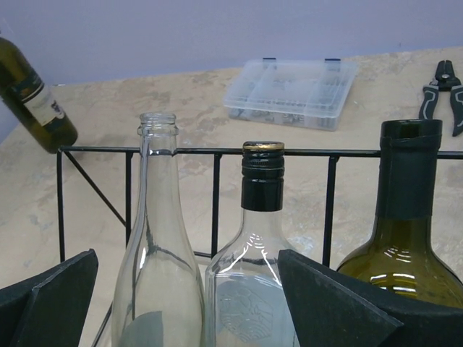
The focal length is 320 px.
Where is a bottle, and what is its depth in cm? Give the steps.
Pixel: (2, 65)
Edges: (7, 105), (39, 77)
Size in the image = sqrt((39 - 7)**2 + (105 - 77)**2) = 43 px
True size ~ 7.1 cm
Distance from the camera = focal length * true size / size in the image = 320 * 7.1 / 43 = 52.8 cm
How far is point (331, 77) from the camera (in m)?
0.53
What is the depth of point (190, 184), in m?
0.52
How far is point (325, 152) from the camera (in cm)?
21.3
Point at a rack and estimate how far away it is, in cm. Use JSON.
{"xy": [334, 155], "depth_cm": 21.1}
